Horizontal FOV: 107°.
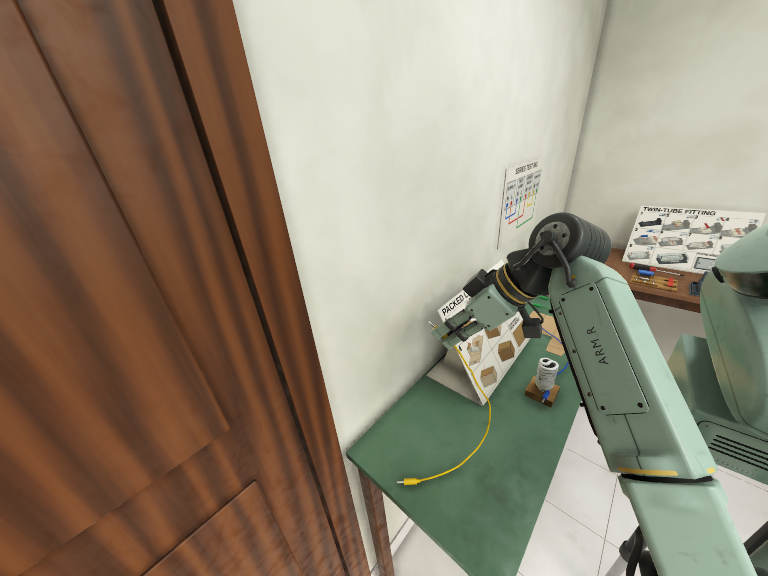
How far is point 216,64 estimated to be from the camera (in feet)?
1.019

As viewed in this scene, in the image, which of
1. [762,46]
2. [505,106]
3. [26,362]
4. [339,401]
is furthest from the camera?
[762,46]

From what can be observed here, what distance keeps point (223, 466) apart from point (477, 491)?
0.507 meters

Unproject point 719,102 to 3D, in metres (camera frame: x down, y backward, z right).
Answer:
(-0.818, -1.256, 1.479)

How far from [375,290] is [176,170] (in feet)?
1.373

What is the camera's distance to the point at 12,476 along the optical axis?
0.283 metres

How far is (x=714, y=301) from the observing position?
44.3 cm

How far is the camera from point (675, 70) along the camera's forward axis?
1303 millimetres

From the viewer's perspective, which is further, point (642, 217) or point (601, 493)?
point (642, 217)

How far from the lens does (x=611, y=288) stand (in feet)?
0.953

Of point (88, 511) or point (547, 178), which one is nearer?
point (88, 511)

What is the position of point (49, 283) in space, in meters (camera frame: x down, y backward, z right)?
(-0.004, -0.268, -0.314)

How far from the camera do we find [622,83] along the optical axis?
1.430 m

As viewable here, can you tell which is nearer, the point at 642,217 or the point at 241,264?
the point at 241,264

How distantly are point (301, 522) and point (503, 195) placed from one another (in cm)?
114.2

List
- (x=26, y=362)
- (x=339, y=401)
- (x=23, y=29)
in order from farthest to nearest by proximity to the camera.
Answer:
(x=339, y=401) > (x=26, y=362) > (x=23, y=29)

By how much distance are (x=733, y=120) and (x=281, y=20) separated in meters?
1.923

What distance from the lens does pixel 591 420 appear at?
29.5 cm

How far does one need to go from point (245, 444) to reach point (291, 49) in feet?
2.001

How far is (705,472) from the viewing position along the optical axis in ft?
0.738

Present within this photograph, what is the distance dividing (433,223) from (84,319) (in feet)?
2.200

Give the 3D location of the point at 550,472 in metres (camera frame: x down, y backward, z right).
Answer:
(0.410, -0.633, 0.370)

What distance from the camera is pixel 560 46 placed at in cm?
108.0
